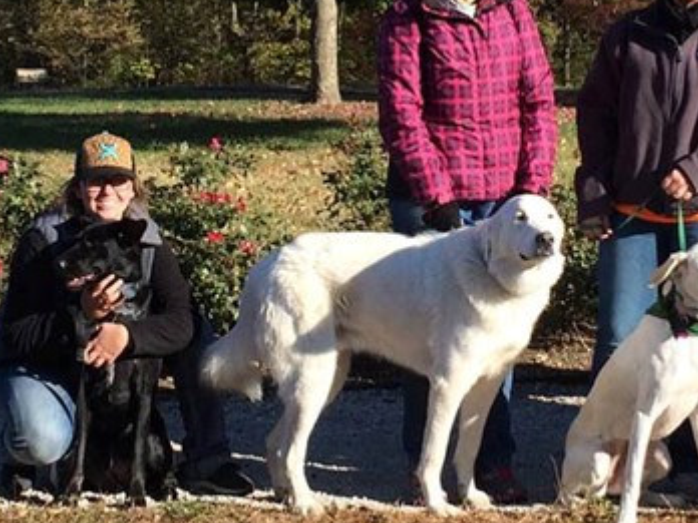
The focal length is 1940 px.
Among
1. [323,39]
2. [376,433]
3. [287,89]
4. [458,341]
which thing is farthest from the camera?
[287,89]

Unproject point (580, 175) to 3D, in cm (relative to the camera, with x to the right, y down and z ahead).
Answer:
(72, -27, 597)

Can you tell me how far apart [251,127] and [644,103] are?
17466 millimetres

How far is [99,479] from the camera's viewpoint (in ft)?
20.3

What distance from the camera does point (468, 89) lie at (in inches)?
234

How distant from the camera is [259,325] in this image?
5932 millimetres

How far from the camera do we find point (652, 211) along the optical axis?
593 cm

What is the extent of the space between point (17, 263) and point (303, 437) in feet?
3.56

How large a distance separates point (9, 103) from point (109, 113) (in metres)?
5.10

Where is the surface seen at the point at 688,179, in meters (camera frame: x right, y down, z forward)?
(1.02, -0.25, 5.78)

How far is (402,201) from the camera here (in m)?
6.14

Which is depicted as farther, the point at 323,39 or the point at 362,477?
the point at 323,39

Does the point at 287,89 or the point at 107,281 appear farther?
the point at 287,89

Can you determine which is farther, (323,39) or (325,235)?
(323,39)

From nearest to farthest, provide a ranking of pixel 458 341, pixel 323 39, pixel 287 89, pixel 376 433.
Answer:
pixel 458 341, pixel 376 433, pixel 323 39, pixel 287 89

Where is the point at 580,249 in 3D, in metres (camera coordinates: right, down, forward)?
(1.04, -0.05, 8.69)

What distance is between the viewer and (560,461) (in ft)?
21.2

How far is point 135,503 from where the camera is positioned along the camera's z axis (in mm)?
6053

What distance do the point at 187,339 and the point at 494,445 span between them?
107cm

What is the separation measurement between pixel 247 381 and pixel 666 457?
133cm

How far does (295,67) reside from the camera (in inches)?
1774

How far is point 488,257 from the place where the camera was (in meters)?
5.57

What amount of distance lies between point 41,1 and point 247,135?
23.0 metres
